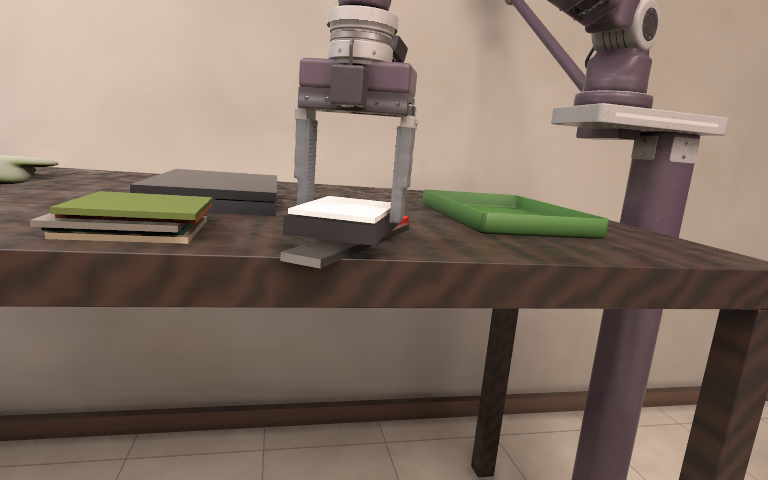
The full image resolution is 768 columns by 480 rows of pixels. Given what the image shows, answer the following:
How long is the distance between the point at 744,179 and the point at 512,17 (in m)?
1.06

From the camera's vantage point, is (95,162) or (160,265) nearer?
(160,265)

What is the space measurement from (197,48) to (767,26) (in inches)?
71.16

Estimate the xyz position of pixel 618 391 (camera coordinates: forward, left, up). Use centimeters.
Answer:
(93.3, -46.8, -30.2)

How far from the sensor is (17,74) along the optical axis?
1141 millimetres

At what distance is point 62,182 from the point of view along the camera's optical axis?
78.5 cm

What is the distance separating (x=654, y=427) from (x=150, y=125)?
187.1 cm

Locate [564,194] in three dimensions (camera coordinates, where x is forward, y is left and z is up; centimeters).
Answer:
(153.1, -59.1, 14.9)

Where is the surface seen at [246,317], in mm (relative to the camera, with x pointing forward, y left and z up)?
(1393, 409, -231)

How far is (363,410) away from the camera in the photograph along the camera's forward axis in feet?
4.96

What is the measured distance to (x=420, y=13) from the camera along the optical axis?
1312 mm

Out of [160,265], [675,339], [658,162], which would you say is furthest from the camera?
[675,339]

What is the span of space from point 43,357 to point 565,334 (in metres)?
1.62

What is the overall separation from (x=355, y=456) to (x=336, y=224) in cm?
112.1

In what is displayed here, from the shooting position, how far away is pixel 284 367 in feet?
4.76

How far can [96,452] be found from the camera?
1.28 meters

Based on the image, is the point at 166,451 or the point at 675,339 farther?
the point at 675,339

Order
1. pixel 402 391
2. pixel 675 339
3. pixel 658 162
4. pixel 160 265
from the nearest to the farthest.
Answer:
1. pixel 160 265
2. pixel 658 162
3. pixel 402 391
4. pixel 675 339

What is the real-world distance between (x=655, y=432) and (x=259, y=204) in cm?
162.9

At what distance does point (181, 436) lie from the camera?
137.3cm

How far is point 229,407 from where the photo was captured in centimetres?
143.3

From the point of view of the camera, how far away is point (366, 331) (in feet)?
4.87

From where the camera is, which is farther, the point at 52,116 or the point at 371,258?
the point at 52,116
